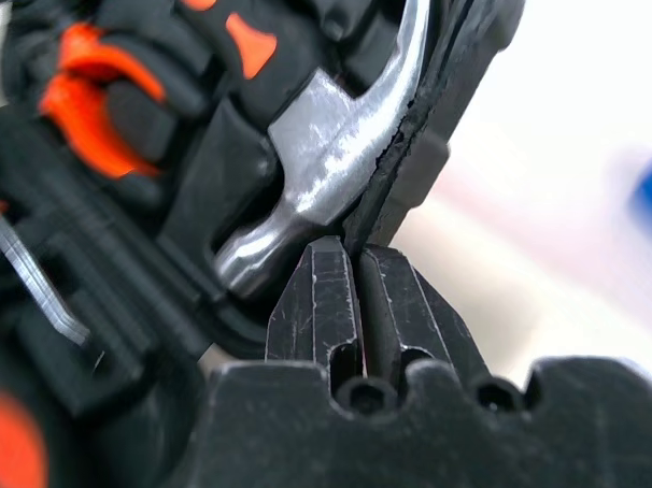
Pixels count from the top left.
[request] Now determine: the spot at [367, 439] or the spot at [132, 456], which is farther from the camera?
[reply] The spot at [132, 456].
[request] What is the true 3D distance from the spot at [22, 334] to the spot at [367, 439], in inches?
[reply] 5.6in.
[request] how far is the spot at [466, 80] from the spot at [417, 84] in real life
(in inches)
[reply] 0.4in.
